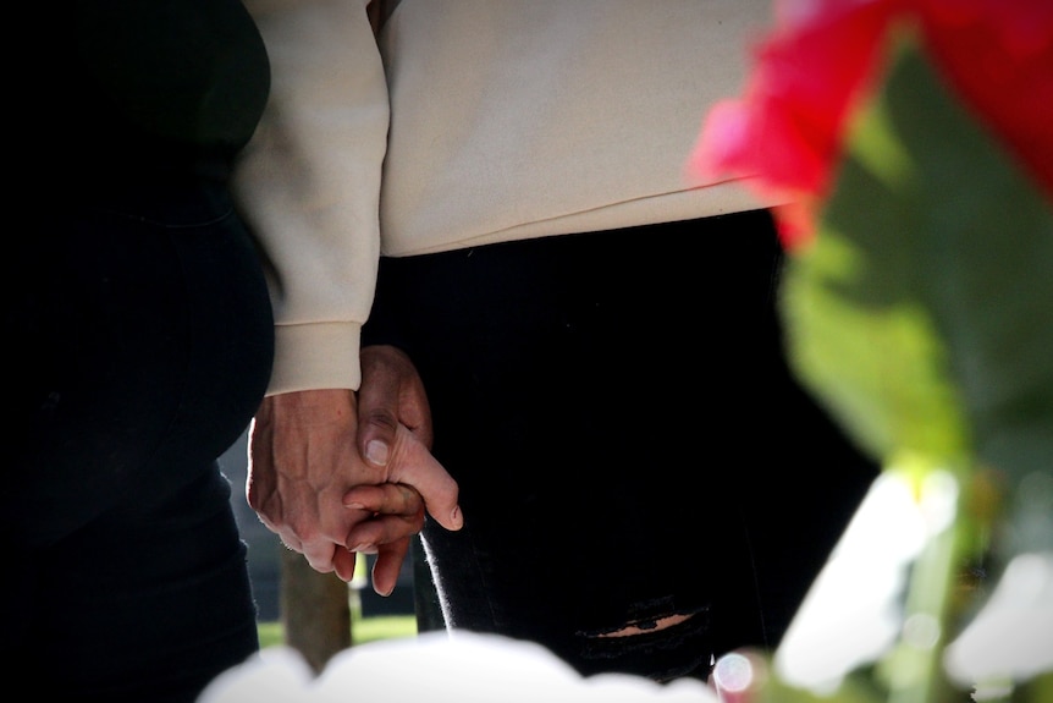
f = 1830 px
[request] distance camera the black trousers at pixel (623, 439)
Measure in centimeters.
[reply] About 171.3 centimeters.
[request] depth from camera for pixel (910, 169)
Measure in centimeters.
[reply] About 84.2 centimeters.
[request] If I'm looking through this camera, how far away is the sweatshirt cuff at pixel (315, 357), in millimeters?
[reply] About 1713 millimeters.
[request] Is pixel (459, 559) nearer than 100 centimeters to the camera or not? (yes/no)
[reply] No.
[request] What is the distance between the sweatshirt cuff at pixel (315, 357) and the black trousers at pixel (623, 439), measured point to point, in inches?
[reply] About 11.7 inches.
